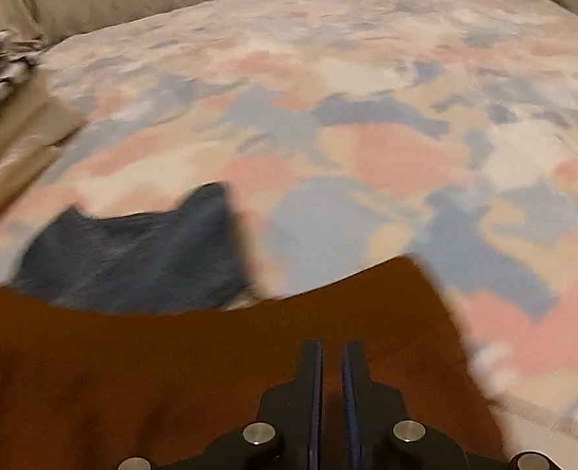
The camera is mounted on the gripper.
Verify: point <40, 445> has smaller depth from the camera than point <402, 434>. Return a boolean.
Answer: False
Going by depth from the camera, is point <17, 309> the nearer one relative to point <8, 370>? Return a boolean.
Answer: False
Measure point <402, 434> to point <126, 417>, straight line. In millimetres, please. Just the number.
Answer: 137
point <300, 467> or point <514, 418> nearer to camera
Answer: point <300, 467>
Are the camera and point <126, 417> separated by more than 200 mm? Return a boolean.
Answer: False
